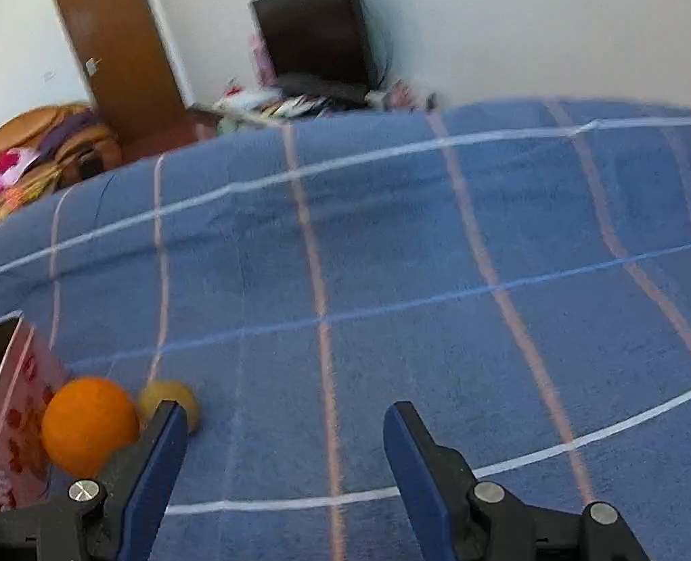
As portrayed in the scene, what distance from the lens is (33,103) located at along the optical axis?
2786mm

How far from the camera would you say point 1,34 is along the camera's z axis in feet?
7.514

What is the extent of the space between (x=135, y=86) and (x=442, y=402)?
4271 millimetres

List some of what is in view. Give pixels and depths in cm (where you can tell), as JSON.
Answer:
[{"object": "blue checked cloth", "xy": [413, 240], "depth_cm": 22.4}, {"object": "loose round orange", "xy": [89, 433], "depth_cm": 12.9}, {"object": "small yellow-green fruit", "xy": [176, 390]}]

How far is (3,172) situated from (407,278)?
3.406 metres

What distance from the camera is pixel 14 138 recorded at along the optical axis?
2.529m

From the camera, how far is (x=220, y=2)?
2.197 meters

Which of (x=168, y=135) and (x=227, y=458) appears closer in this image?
(x=227, y=458)

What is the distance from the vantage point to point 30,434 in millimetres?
144

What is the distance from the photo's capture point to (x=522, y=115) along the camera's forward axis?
235 mm

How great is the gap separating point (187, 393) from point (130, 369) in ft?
0.196

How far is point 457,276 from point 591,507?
15.3 cm

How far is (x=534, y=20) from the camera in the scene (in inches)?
34.06

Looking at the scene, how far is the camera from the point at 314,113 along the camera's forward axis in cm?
150.1

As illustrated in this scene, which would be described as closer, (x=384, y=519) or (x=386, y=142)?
(x=384, y=519)

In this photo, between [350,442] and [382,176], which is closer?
[350,442]

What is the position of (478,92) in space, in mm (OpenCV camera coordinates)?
(435, -585, 1170)

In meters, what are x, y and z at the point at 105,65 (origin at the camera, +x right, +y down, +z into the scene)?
(-2.180, -2.109, 3.096)
